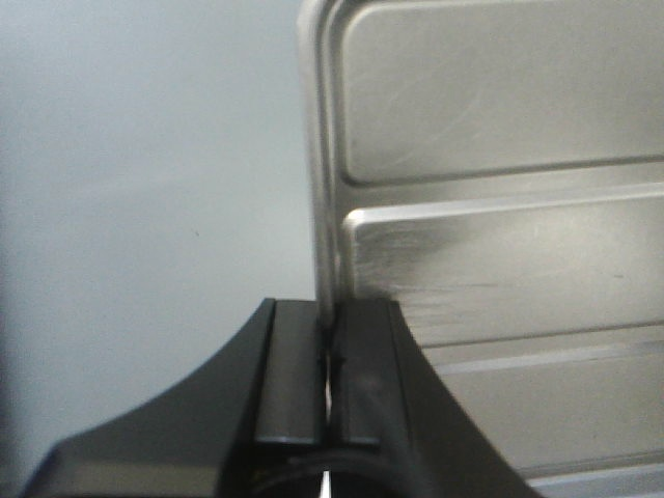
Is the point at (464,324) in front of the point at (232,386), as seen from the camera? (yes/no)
No

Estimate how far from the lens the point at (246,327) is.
10 centimetres

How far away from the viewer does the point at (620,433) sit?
15 centimetres

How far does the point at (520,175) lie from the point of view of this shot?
12 centimetres

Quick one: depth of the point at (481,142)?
12 centimetres

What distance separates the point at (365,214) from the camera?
12 centimetres

